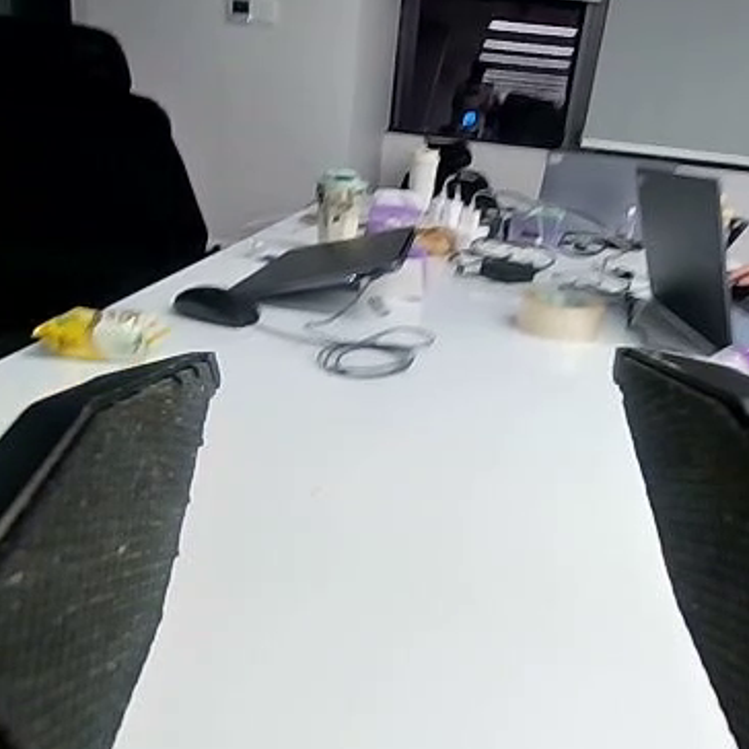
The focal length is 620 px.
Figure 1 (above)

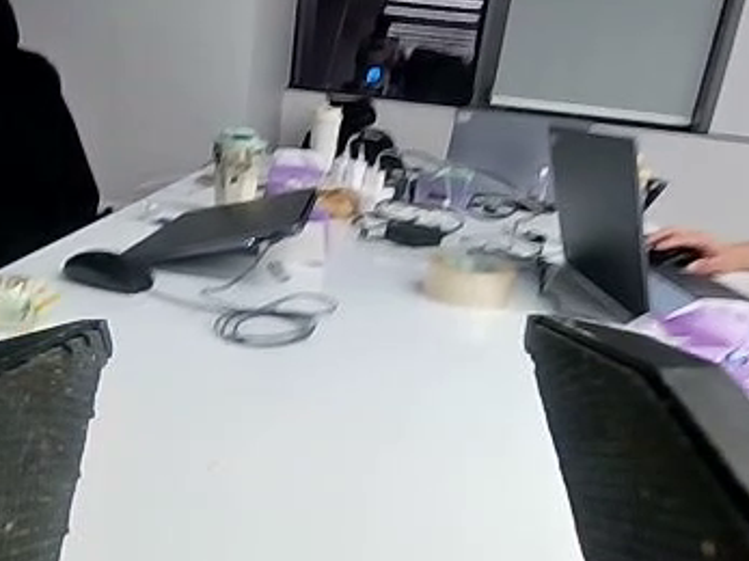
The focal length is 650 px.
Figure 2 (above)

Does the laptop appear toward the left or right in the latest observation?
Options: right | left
right
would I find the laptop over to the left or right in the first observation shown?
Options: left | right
right
